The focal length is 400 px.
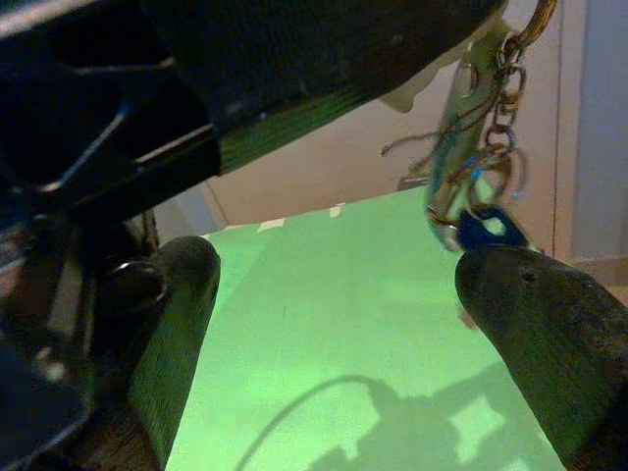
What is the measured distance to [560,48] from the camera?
0.799 metres

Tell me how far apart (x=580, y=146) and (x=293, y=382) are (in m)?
0.856

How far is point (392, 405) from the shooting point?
0.340 m

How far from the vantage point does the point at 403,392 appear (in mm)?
348

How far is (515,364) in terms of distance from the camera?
8.1 centimetres

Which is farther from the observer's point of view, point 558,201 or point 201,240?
point 558,201

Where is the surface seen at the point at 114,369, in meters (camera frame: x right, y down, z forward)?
(-0.028, 0.019, 0.056)

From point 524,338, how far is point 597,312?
1.5 cm

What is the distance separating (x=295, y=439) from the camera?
1.106ft

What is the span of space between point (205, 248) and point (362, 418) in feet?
0.965

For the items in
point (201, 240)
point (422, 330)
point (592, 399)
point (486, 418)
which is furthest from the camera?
point (422, 330)

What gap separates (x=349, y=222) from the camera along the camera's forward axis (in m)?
0.664

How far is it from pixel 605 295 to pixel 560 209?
1.036 m

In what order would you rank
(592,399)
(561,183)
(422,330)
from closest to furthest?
(592,399), (422,330), (561,183)

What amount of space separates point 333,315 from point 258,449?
16.8 centimetres

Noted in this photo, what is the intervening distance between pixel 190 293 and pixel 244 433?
324mm

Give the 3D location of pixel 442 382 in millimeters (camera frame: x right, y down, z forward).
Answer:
(114, 132, 346)

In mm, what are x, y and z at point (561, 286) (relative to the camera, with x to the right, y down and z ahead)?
(45, 10, 72)

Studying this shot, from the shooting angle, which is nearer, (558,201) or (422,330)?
(422,330)

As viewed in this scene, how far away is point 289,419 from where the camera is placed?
1.165 ft

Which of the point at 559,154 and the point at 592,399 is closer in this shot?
the point at 592,399

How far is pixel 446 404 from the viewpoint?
32.8 cm

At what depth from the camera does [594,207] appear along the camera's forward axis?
927mm
